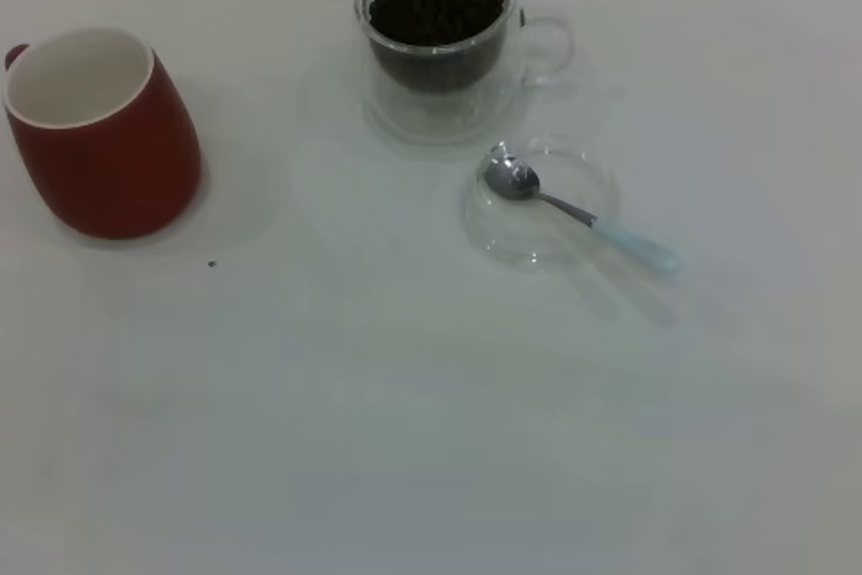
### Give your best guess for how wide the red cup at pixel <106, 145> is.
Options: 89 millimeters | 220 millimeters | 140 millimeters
89 millimeters

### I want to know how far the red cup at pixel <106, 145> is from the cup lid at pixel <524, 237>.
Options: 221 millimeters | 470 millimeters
221 millimeters

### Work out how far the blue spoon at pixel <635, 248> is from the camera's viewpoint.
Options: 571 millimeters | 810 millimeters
571 millimeters

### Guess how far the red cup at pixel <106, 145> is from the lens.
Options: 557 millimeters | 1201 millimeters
557 millimeters

